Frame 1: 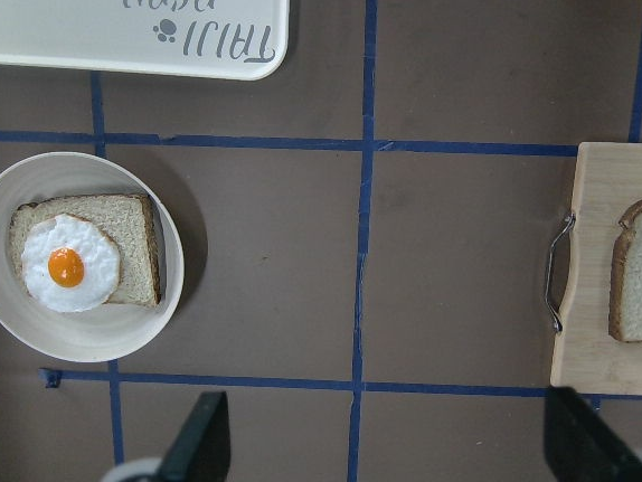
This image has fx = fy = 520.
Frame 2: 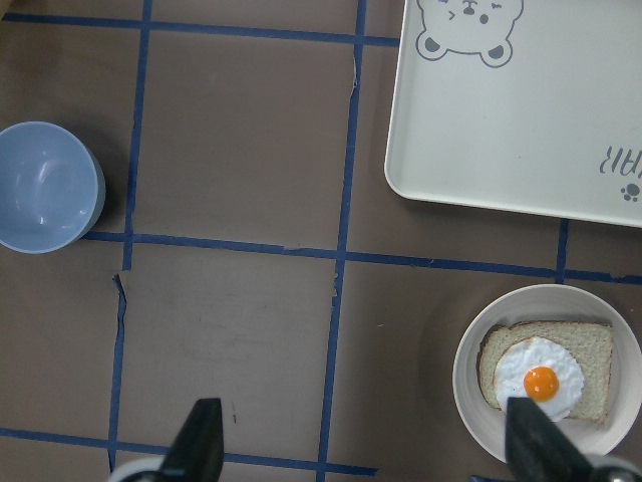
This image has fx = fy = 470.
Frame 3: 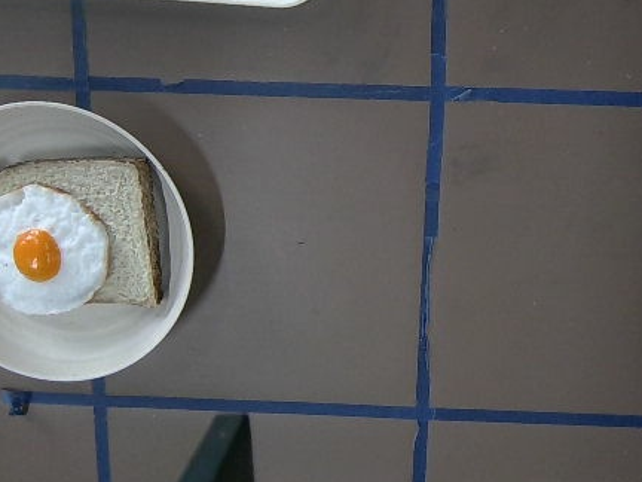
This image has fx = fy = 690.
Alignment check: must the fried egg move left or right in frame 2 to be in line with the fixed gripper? Left
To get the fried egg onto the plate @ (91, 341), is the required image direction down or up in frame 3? Down
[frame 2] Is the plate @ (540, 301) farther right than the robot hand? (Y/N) Y
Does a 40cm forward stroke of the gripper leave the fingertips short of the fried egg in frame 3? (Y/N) N
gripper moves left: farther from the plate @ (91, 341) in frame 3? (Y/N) N
